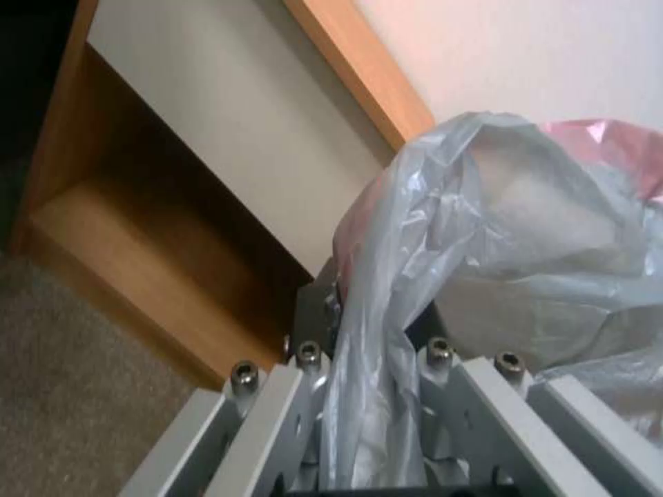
Pixel column 27, row 478 — depth? (in millimetres) Leave out the unit.
355
Depth reading at pixel column 59, row 313? (in millimetres) Leave out the unit.
435
Distance, pixel column 63, row 359 to pixel column 59, row 313? (in millimetres) Leave out the unit.
48
Give the 3D distance separating pixel column 283, row 278 and pixel column 597, row 46. (in millimetres) Leave out the unit.
621
Which is at a greater distance from the camera, pixel column 283, row 278 or pixel column 280, row 150?
pixel column 283, row 278
